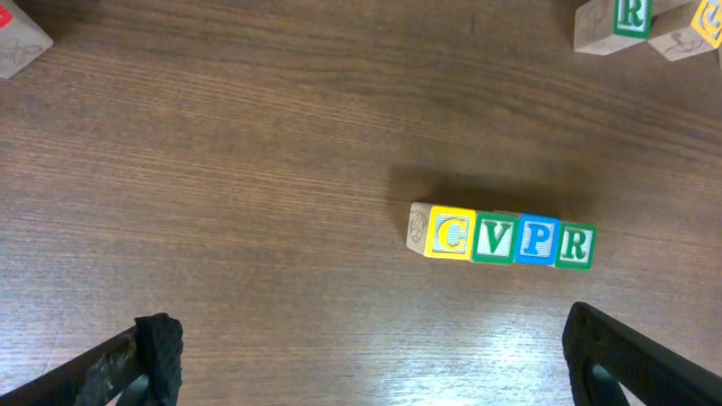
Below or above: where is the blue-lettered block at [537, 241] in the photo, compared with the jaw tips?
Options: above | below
above
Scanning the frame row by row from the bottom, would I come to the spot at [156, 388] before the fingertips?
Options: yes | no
yes
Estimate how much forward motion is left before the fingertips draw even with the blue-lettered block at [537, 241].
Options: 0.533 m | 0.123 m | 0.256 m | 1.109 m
0.123 m
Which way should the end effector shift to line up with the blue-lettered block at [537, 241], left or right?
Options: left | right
right
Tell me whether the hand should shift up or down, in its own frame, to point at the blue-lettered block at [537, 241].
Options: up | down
down
